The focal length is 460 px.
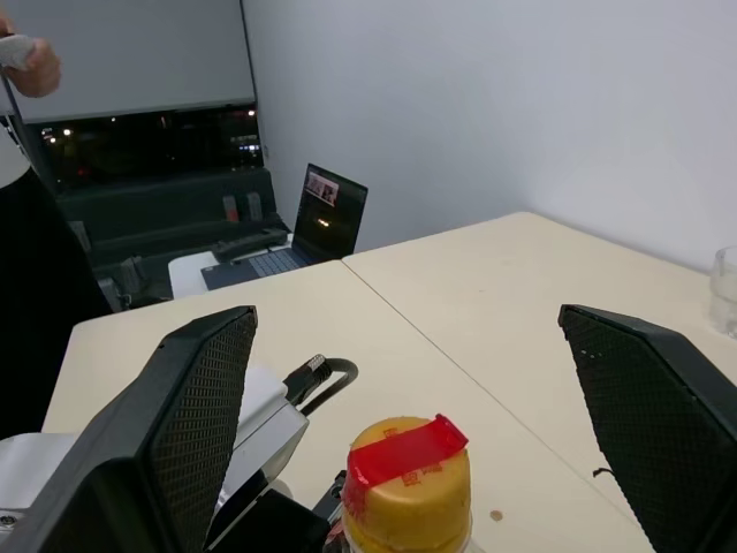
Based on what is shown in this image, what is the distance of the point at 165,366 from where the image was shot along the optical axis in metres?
0.07

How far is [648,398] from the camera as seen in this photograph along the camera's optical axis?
72 mm

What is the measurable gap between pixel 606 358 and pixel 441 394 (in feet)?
1.17

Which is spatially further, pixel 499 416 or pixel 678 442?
pixel 499 416

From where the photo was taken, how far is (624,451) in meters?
0.08

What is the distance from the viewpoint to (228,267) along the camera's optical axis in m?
1.05

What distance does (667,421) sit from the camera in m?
0.07

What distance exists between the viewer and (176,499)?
0.06 metres

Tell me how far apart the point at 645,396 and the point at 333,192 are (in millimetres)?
911

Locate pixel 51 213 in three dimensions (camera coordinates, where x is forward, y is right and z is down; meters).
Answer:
(0.865, -0.598, -0.113)

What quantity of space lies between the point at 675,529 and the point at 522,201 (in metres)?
0.85

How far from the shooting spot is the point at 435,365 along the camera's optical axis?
0.47 metres

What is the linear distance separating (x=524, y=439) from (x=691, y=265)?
428 mm

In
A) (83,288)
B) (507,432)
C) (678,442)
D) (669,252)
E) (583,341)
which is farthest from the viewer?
(83,288)

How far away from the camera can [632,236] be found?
0.69 m

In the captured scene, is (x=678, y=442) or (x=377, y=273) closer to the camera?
(x=678, y=442)

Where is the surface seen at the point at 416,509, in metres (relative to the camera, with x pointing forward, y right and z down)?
(0.139, 0.015, 0.072)
